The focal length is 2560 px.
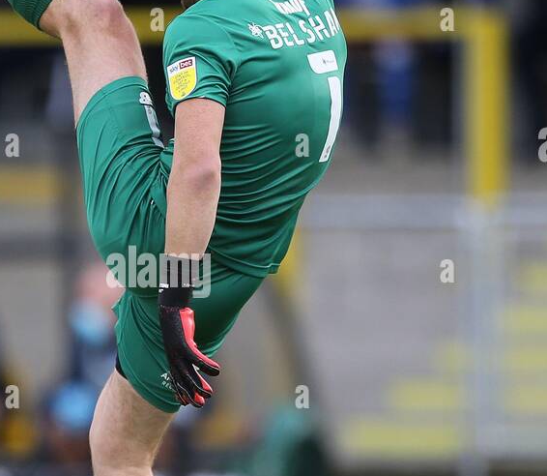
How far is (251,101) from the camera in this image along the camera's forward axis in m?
6.91

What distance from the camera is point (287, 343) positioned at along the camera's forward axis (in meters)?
16.2

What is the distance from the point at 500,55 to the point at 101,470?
36.9 ft

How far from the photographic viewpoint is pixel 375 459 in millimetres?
16807

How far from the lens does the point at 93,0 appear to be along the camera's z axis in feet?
23.5

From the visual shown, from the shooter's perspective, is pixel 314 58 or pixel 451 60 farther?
pixel 451 60

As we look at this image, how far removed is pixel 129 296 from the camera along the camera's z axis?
7042 mm

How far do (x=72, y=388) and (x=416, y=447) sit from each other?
2.41 m

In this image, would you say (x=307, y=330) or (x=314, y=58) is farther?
(x=307, y=330)

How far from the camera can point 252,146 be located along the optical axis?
696 centimetres

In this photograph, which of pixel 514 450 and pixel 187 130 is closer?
pixel 187 130

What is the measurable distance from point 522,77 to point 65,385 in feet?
16.8

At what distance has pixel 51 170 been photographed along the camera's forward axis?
16.7 metres

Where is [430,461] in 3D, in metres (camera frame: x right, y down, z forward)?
(1.02, 1.44, 16.57)

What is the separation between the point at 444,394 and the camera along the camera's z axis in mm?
16574

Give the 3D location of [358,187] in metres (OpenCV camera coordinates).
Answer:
(0.61, -0.37, 18.69)

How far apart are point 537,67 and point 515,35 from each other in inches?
12.3

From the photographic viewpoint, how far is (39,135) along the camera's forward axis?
1657cm

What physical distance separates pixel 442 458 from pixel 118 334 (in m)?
9.61

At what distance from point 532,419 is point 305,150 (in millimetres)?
9495

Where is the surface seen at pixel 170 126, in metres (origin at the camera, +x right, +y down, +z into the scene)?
(-0.68, -0.73, 16.83)
